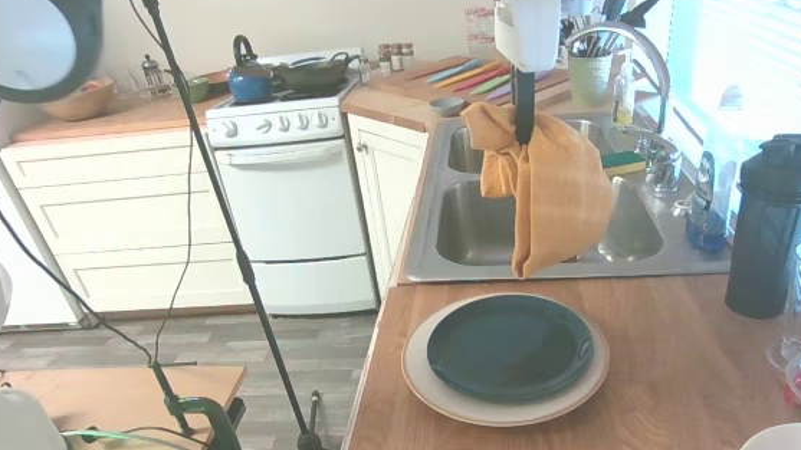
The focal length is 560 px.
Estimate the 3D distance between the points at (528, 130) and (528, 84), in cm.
5.7
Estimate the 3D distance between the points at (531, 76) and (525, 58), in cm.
8.8
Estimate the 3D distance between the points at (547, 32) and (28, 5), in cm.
42.5
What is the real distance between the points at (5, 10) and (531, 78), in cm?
48.8
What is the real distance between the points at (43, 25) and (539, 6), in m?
0.413
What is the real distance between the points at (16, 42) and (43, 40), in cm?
1.5
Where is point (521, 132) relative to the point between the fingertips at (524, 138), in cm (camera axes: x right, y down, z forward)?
-0.6, -0.4, -1.3
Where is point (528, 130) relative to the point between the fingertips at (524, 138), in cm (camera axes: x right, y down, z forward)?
0.3, -0.7, -1.5
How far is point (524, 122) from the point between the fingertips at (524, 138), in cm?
2.6
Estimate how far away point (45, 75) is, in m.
0.386
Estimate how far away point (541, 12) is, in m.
0.541
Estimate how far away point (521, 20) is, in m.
0.544
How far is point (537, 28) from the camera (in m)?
0.546
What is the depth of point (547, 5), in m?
0.540
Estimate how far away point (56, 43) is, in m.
0.379
